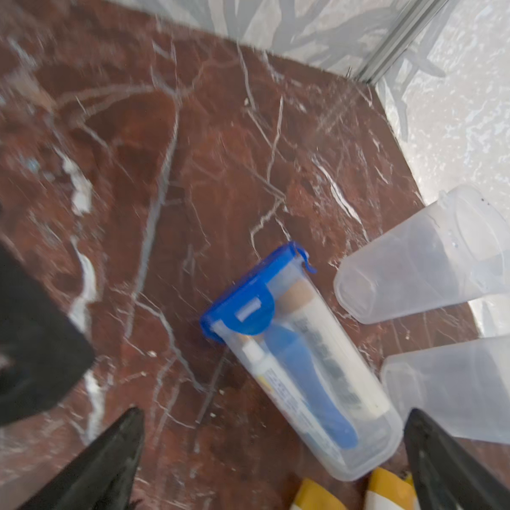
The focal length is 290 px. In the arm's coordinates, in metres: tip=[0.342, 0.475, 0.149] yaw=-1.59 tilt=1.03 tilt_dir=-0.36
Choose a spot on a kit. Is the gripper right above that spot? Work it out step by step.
Kit: at (314, 397)
Where the gripper would land: (181, 417)
Gap right in the image: about 0.078 m
Gap up in the image: about 0.012 m
Image right, in the arm's axes = (cos(yaw), sin(yaw)) = (cos(-1.59), sin(-1.59)) = (-0.019, -1.000)
Image up, in the arm's axes = (-sin(yaw), cos(yaw)) = (1.000, -0.019)
Move = gap right * image right + gap up * image up = 0.078 * (-0.019, -1.000) + 0.012 * (1.000, -0.019) = (0.011, -0.078) m
Target = tip + move = (0.342, 0.475) + (0.011, -0.078) = (0.353, 0.397) m
Distance to move = sqrt(0.011^2 + (-0.078)^2) = 0.079 m
Lined up (within 0.02 m)? 0.079 >= 0.02, so no
